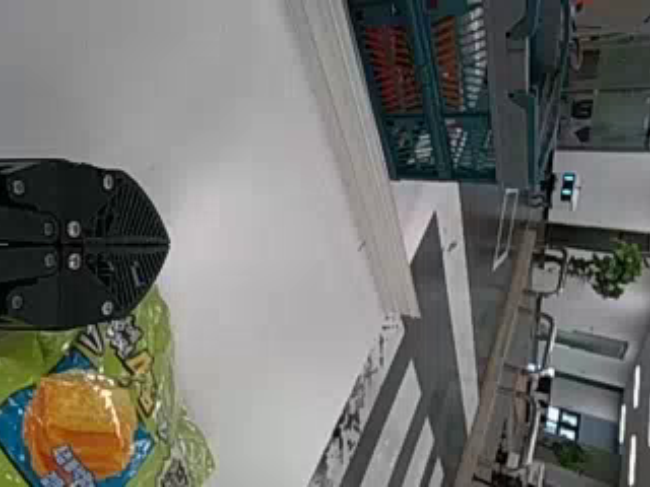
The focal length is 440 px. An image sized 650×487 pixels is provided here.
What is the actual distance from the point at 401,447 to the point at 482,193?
256.4 cm

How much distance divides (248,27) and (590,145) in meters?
10.12

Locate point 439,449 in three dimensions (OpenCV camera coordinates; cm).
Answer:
(114.1, 206.6, 447.9)

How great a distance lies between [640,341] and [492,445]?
5.90 metres

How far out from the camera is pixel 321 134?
397mm

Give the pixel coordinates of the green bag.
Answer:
[177, 431]

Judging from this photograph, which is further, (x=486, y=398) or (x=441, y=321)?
(x=486, y=398)

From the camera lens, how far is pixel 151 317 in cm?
23.3

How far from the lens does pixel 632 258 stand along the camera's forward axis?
7237mm

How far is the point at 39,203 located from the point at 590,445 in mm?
15112

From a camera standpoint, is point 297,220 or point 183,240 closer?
point 183,240

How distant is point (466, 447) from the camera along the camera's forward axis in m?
5.82

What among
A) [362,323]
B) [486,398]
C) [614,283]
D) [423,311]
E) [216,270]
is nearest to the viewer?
[216,270]

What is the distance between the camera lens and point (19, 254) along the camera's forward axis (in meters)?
0.15

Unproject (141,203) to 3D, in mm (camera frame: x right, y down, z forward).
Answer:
(-86, -19, 202)

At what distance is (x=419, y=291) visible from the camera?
3192 millimetres

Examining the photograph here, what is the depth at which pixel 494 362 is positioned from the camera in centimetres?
645.7

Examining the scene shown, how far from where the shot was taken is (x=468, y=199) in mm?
4065
